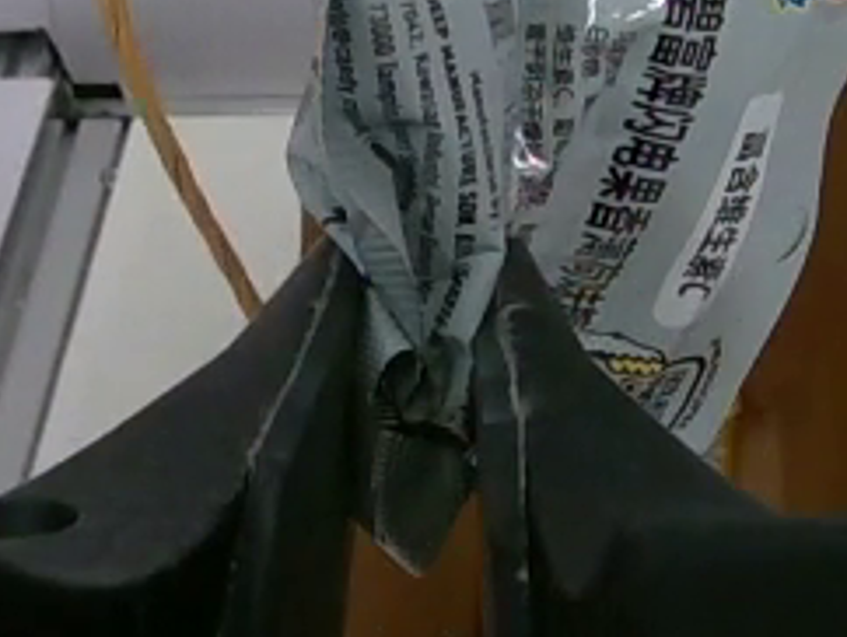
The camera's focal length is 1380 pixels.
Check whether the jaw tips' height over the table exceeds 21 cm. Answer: Yes
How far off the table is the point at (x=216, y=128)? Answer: 0.0 cm
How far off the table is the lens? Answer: 48.0 cm
